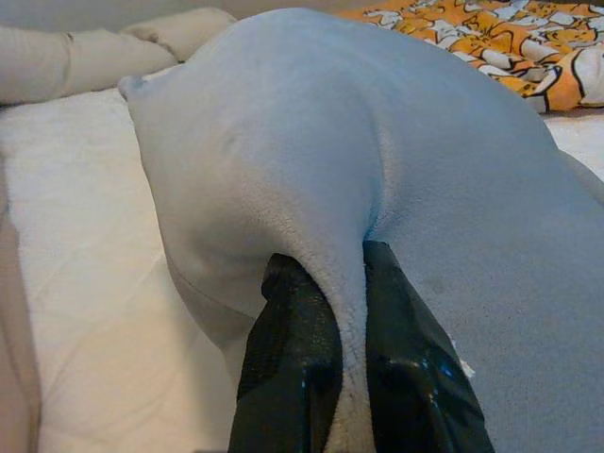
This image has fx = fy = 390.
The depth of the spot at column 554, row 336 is 9.6 centimeters.
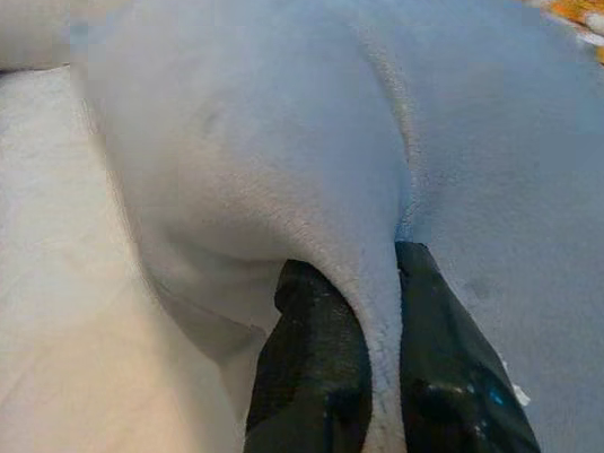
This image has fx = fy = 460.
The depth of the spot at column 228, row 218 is 8.3 centimeters.
